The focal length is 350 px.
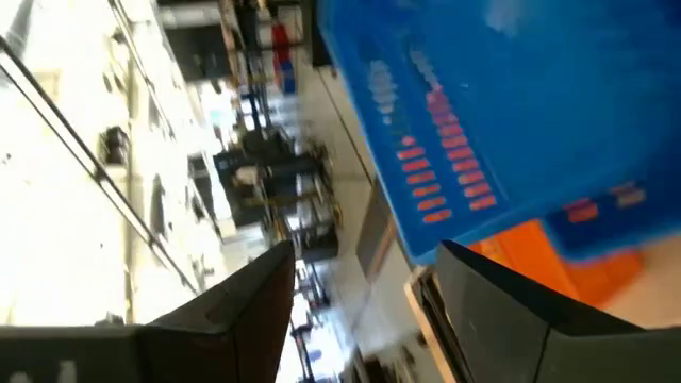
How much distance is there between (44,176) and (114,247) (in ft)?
2.53

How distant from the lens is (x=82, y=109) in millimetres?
2902

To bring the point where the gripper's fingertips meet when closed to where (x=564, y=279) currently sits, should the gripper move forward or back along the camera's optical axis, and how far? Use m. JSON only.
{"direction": "forward", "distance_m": 0.049}

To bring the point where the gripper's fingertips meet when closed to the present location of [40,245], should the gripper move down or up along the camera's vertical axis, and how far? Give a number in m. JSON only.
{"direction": "down", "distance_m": 0.332}

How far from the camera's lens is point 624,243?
0.442 feet

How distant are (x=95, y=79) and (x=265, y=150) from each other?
5.407ft

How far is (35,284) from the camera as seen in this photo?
227.2 centimetres

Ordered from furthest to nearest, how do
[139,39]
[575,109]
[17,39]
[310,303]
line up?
[310,303]
[139,39]
[17,39]
[575,109]

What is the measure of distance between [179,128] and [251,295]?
163.32 inches

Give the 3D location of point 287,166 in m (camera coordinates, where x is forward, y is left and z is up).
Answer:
(3.652, 0.516, 0.291)

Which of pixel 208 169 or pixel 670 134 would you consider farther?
pixel 208 169

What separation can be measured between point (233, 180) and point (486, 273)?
3763 mm

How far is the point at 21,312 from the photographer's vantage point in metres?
2.16

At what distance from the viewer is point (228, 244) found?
407.2 cm

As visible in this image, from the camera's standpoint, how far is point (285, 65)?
355.5 centimetres

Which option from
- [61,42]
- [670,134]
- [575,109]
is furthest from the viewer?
[61,42]

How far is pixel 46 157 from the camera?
2521mm

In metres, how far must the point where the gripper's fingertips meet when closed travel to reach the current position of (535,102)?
0.14

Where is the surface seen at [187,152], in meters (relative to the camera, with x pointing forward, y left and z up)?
(3.857, 1.661, 0.463)

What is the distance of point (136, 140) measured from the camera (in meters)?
3.29

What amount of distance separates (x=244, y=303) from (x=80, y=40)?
13.051 ft

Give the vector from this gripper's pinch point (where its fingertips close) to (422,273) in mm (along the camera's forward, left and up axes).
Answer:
(663, -181, -159)

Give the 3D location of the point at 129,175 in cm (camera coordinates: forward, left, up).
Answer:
(313.6, 188.7, 17.5)

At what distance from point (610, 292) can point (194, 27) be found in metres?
2.85

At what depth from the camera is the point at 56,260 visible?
2447mm

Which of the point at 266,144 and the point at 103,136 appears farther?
the point at 266,144

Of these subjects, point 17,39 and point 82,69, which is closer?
point 17,39
